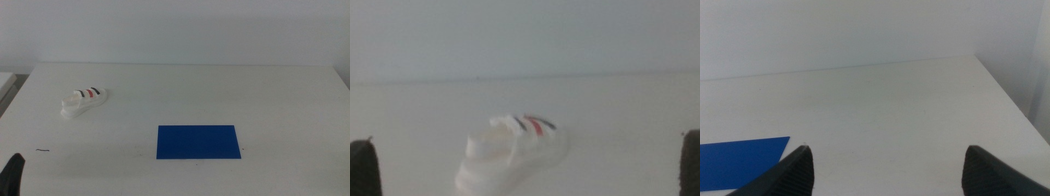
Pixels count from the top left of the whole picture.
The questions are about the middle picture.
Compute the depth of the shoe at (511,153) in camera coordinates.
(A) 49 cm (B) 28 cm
A
